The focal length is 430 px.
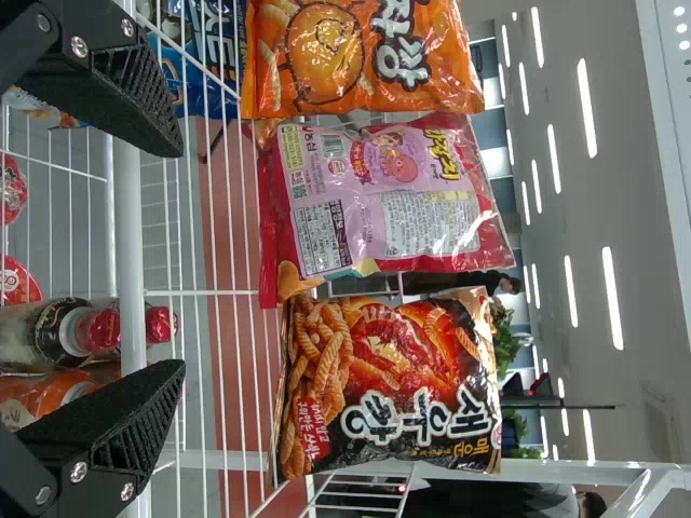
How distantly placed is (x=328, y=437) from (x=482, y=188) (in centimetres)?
26.5

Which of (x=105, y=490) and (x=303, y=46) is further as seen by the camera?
(x=303, y=46)

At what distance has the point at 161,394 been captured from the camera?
0.135m

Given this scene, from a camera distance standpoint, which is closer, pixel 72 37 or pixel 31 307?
pixel 72 37

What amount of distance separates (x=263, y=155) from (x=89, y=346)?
213 millimetres

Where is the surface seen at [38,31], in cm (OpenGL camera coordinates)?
(-6.8, 4.9, -9.2)

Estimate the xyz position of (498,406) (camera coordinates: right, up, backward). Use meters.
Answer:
(0.135, -0.137, -0.387)

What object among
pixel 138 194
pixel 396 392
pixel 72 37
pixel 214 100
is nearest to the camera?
pixel 72 37

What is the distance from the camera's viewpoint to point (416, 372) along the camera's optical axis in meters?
0.359

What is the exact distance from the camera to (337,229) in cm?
34.2

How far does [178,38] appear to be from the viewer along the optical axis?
16.42 inches

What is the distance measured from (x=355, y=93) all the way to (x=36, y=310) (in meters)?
0.345

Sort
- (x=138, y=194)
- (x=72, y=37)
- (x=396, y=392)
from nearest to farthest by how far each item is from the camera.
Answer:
1. (x=72, y=37)
2. (x=138, y=194)
3. (x=396, y=392)

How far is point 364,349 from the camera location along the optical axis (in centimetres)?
35.9

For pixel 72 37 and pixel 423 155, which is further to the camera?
pixel 423 155

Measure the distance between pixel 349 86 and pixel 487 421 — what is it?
32.7 cm

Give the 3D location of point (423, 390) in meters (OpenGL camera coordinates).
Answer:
(0.062, -0.113, -0.359)

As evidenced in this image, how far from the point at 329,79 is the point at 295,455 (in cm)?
32.5

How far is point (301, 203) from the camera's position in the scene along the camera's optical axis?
1.135ft

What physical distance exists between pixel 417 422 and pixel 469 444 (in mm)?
56

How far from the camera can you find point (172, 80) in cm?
41.6

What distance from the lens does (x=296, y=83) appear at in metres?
0.368

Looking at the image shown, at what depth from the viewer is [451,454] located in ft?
1.199
